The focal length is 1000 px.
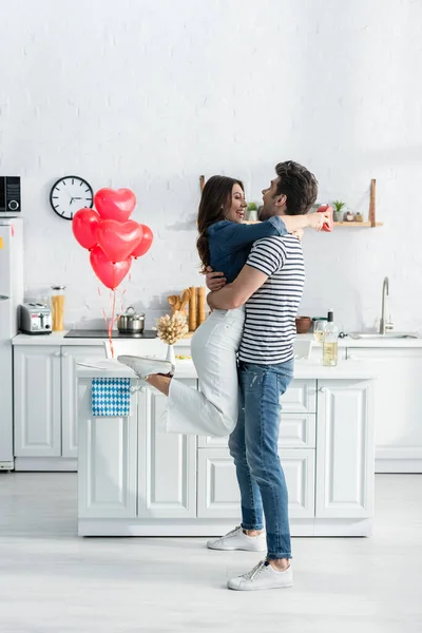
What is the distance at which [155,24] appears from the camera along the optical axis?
20.6ft

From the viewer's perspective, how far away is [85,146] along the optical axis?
6.34 m

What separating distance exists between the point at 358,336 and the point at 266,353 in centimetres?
250

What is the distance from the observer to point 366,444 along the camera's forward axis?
4.55 meters

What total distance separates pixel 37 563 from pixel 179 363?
3.77ft

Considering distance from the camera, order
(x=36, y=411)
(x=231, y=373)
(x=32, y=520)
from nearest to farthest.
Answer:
(x=231, y=373), (x=32, y=520), (x=36, y=411)

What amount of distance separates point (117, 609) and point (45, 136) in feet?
11.5

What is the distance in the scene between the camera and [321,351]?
19.6ft

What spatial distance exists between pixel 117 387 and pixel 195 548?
0.80 meters

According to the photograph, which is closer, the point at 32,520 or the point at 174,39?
the point at 32,520

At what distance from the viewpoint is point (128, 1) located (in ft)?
20.6

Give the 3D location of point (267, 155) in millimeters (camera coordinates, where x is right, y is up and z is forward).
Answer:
(362, 1032, 6395)

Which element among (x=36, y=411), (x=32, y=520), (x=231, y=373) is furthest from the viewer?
(x=36, y=411)

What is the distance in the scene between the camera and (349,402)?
4.55 meters

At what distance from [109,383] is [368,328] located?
100 inches

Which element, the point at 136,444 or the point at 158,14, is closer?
the point at 136,444

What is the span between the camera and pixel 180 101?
20.8ft

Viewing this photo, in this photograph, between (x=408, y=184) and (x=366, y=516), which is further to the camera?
(x=408, y=184)

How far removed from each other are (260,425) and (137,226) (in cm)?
160

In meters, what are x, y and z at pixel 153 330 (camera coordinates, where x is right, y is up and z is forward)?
(-0.37, -0.09, 6.38)

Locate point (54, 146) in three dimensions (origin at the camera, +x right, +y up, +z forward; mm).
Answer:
(-997, 1084, 6344)

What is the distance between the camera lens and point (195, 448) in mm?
4543

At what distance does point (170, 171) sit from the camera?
21.0ft
